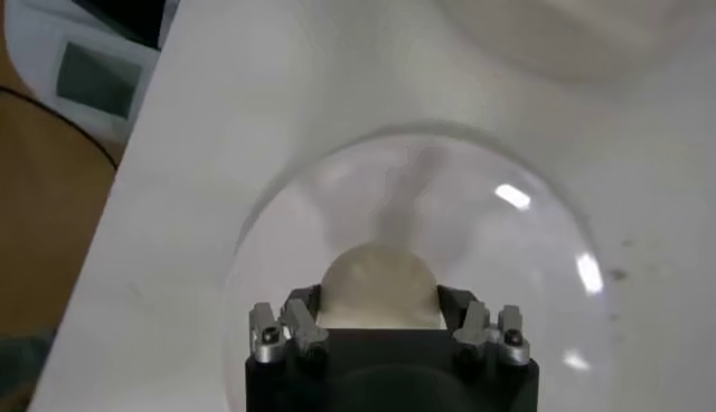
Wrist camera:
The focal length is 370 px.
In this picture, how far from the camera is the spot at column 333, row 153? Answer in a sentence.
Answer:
The camera is 320 millimeters from the spot at column 333, row 153.
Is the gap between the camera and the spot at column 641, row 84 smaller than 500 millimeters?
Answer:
Yes.
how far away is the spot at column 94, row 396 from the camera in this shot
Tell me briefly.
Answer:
Around 295 millimeters.
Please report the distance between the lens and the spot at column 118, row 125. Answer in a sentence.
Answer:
I'd estimate 814 millimeters.
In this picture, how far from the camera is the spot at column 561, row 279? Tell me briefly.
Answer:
Estimated at 321 millimeters.
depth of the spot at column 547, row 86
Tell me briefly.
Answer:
Roughly 335 millimeters.
